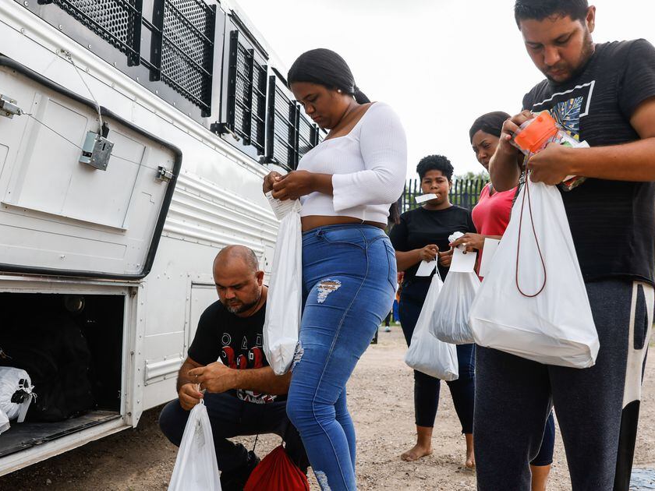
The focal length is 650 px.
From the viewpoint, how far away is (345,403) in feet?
7.64

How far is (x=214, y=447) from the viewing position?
98.8 inches

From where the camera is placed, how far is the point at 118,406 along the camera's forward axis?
3092mm

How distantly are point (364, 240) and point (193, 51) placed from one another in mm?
1780

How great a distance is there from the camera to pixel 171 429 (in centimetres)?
266

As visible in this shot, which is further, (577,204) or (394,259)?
(394,259)

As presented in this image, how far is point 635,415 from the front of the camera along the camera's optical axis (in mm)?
1504

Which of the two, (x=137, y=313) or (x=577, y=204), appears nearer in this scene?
(x=577, y=204)

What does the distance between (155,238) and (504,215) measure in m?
1.63

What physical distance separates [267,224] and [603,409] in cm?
375

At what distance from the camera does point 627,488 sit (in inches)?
61.2

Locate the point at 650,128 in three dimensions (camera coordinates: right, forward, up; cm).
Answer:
(72, 142, 26)

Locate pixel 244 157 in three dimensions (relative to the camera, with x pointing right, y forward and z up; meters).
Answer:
(-0.54, 4.23, 0.57)

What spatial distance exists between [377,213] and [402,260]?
145 centimetres

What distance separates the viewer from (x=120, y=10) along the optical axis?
2.73 m

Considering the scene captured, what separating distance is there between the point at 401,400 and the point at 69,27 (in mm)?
4151

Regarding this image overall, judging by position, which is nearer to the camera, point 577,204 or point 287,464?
point 577,204

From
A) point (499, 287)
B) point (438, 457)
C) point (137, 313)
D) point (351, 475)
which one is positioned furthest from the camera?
point (438, 457)

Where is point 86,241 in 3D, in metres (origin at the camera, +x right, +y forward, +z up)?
(-0.96, 2.63, 0.02)

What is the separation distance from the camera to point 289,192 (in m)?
2.26

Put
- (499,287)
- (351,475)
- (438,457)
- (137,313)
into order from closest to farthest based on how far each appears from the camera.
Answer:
(499,287) < (351,475) < (137,313) < (438,457)

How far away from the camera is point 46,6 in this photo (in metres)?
2.30

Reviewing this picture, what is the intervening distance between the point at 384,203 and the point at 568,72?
833 millimetres
